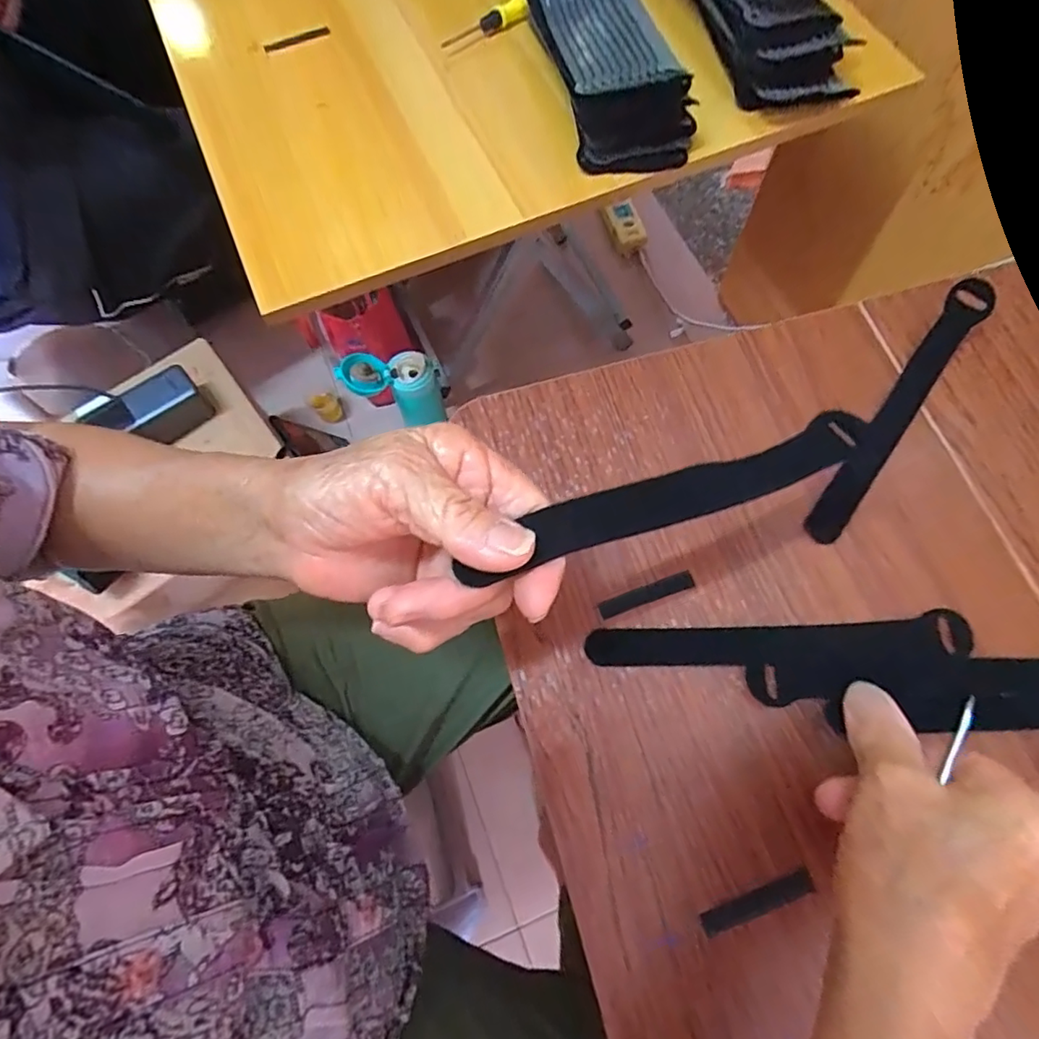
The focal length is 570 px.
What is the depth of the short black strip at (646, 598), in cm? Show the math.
Endpoints: (599, 612), (693, 577)
True span ≈ 5.5 cm
Span in pixels = √((693 - 599)² + (612 - 577)²) = 100 px
Depth = focal length · true span / span in pixels = 570 · 5.5 / 100 = 31.4 cm
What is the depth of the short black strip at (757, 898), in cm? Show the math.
Endpoints: (701, 927), (812, 877)
True span ≈ 5.6 cm
Span in pixels = √((812 - 701)² + (927 - 877)²) = 122 px
Depth = focal length · true span / span in pixels = 570 · 5.6 / 122 = 26.2 cm
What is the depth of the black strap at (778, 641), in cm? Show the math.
Endpoints: (583, 648), (973, 631)
True span ≈ 20.7 cm
Span in pixels = √((973 - 583)² + (648 - 631)²) = 390 px
Depth = focal length · true span / span in pixels = 570 · 20.7 / 390 = 30.3 cm
